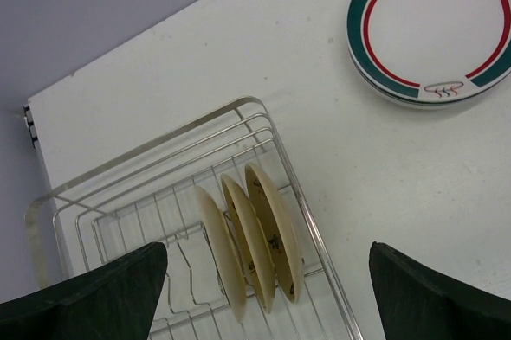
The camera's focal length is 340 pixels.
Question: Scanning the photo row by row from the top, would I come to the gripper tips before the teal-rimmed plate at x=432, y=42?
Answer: no

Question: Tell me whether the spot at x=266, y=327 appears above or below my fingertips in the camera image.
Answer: below

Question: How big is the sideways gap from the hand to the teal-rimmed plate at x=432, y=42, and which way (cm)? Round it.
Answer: right 18

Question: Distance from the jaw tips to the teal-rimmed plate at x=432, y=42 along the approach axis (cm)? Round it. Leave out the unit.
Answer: 32

